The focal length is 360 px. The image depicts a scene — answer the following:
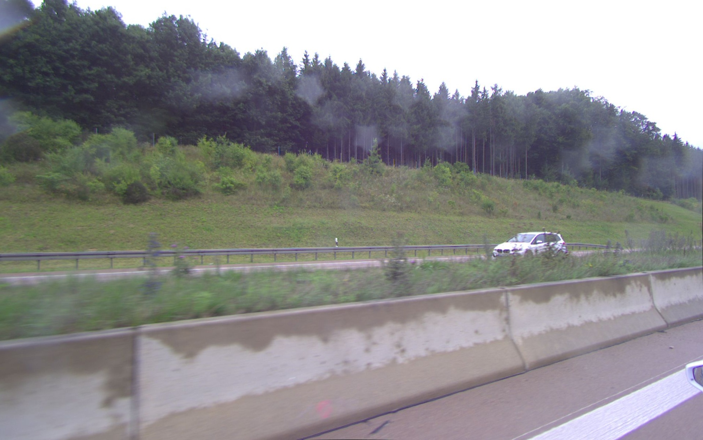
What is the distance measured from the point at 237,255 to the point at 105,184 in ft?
42.9

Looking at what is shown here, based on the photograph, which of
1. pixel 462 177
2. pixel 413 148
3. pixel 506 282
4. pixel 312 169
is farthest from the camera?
pixel 413 148

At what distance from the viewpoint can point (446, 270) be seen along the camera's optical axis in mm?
5147

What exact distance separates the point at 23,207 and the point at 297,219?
705 inches

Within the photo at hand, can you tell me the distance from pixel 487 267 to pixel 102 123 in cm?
4707

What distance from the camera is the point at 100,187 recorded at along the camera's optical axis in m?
26.1

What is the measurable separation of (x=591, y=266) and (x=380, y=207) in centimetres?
3401

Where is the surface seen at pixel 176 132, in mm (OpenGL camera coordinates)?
(-22245, 10855, -45185)

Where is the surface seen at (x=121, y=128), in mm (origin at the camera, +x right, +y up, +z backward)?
(-22089, 8534, -34140)

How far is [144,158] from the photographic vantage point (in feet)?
102

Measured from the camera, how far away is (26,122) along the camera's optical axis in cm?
3018

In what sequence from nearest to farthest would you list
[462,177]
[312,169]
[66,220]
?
[66,220], [312,169], [462,177]

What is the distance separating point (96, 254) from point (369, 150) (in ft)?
163

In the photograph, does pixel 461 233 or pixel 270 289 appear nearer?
pixel 270 289

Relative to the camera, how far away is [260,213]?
3053 cm

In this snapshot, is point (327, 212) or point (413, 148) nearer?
point (327, 212)

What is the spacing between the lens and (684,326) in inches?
215

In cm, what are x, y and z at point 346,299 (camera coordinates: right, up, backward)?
(-7, -64, -315)

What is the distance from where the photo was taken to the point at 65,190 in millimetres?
24873

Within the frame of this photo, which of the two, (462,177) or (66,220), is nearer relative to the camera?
(66,220)

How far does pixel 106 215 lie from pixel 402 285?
87.5 feet

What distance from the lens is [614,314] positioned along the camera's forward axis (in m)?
5.07

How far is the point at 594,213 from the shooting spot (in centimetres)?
6332
